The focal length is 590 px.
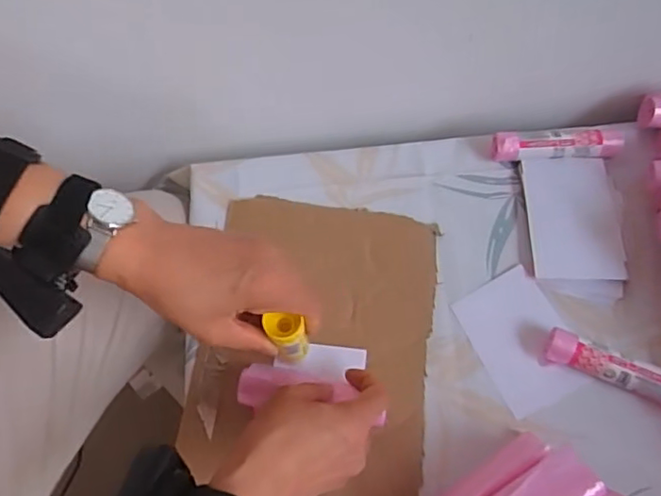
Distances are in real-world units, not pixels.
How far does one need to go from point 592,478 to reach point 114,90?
515 mm

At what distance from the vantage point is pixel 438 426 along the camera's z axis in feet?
1.625

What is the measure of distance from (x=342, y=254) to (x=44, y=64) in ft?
1.021

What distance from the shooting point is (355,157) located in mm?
594

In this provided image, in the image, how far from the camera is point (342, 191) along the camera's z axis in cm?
58.1

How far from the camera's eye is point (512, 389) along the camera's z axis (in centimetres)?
50.0

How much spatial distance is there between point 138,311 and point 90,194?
0.177 m

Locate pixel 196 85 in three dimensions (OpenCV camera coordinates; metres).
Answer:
(-0.130, -0.158, 0.569)

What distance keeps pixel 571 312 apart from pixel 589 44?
0.326 metres

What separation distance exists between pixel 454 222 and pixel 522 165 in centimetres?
9.2

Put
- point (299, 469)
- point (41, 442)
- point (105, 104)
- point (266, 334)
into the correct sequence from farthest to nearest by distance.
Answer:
point (105, 104) > point (41, 442) > point (266, 334) > point (299, 469)

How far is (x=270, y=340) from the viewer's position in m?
0.432

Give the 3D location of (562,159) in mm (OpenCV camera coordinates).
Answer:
(228, -87, 578)

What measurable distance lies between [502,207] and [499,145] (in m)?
0.061

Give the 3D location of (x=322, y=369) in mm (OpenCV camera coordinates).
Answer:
(-6, 104, 503)

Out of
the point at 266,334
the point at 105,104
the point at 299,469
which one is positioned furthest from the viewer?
the point at 105,104

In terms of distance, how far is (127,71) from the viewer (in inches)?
21.30

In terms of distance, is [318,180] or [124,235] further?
[318,180]

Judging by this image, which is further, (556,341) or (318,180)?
(318,180)

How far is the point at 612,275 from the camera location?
532 millimetres

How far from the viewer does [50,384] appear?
489 millimetres

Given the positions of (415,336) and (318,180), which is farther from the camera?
(318,180)

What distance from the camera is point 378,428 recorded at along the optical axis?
48.8 centimetres
